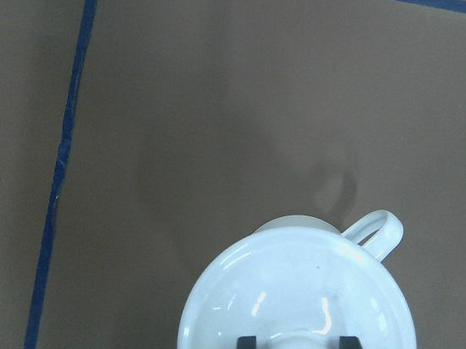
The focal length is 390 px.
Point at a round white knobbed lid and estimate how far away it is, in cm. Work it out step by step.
Location: (293, 286)
Opposite edges: (198, 279), (393, 279)
Span in pixels = 393 - 198 = 195 px
True span ≈ 9.2 cm
Distance = focal length * true span / span in pixels = 390 * 9.2 / 195 = 18.4 cm
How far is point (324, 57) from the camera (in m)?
0.310
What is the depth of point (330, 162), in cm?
31.1
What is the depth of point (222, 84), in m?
0.311
